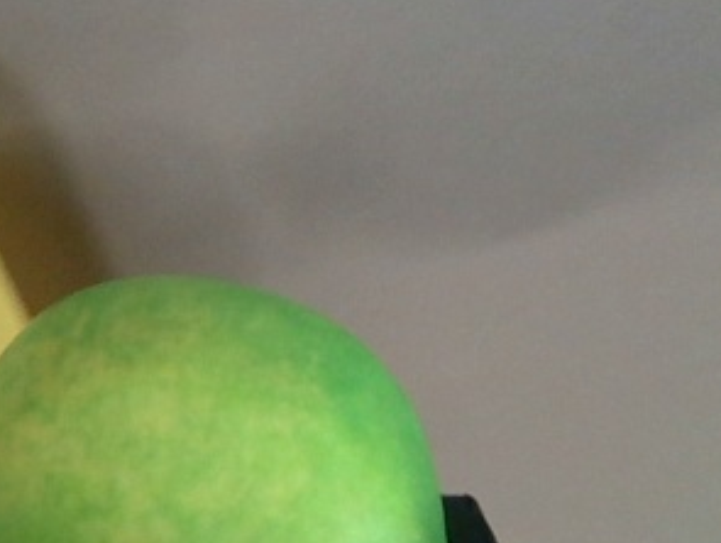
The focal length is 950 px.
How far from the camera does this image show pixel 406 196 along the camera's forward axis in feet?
0.846

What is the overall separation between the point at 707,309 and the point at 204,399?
22.4cm

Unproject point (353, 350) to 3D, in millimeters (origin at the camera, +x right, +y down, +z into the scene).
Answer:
(-1, 10, 128)

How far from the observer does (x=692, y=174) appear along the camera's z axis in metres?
0.269

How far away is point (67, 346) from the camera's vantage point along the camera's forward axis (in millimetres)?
116

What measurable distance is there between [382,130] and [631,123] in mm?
66

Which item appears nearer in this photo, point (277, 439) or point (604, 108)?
point (277, 439)

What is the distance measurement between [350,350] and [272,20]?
119mm

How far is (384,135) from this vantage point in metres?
0.246

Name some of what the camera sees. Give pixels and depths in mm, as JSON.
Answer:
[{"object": "apple", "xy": [167, 509], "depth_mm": 104}]

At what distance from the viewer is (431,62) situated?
9.29 inches

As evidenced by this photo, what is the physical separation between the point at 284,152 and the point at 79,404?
143 mm

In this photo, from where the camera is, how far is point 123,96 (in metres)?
0.227

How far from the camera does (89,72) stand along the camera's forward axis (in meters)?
0.222

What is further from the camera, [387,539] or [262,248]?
[262,248]

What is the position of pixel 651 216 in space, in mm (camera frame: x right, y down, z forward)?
(80, -16, 275)

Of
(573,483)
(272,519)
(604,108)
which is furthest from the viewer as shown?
(573,483)

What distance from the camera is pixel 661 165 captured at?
0.265 m
